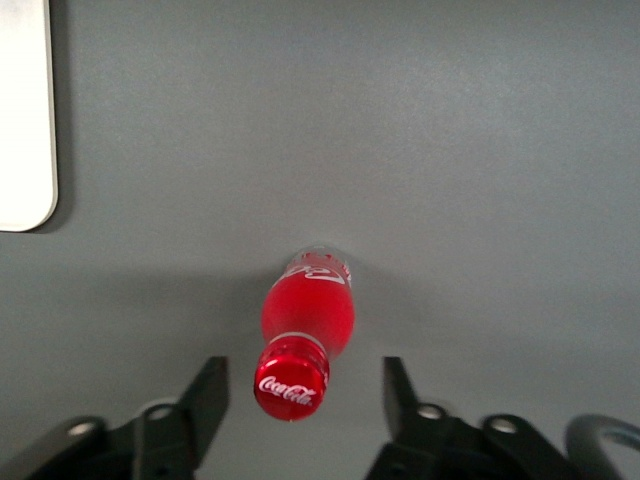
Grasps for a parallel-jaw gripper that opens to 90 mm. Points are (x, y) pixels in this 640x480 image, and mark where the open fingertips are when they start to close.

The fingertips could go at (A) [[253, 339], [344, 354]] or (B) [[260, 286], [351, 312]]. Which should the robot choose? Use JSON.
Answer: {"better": "A", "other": "slips"}

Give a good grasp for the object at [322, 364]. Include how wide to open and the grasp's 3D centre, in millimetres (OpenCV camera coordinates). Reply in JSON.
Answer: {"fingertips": [[241, 340], [354, 364]], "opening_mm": 47, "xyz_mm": [-11, 46, 157]}

